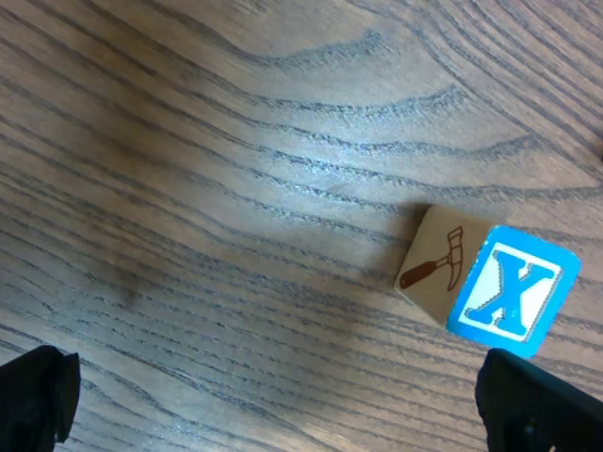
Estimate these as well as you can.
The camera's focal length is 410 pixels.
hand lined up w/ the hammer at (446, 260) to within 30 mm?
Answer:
No.
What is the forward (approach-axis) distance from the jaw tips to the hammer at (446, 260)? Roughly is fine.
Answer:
0.03 m.
